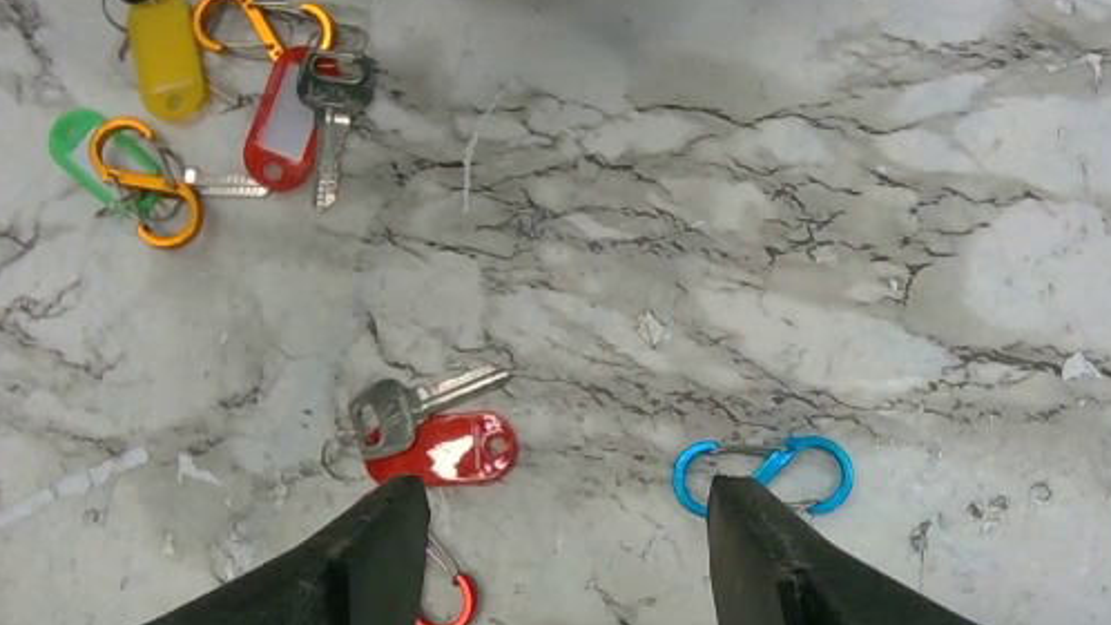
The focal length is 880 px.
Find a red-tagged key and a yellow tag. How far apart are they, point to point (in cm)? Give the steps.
Red-tagged key: pixel (460, 447), depth ~ 27.2 cm
Yellow tag: pixel (172, 88), depth ~ 29.6 cm
Difference across the image ~ 15.8 cm
Depth difference = 29.6 - 27.2 = 2.4 cm
Total distance = sqrt(difference across the image**2 + depth difference**2) = sqrt(15.8**2 + 2.4**2) = 16.0 cm
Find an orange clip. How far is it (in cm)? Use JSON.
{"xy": [119, 177], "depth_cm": 29.2}
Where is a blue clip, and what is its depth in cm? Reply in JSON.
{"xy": [777, 456], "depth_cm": 25.5}
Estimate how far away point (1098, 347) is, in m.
0.25
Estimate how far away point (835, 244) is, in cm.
26.4
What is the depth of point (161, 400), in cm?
29.2
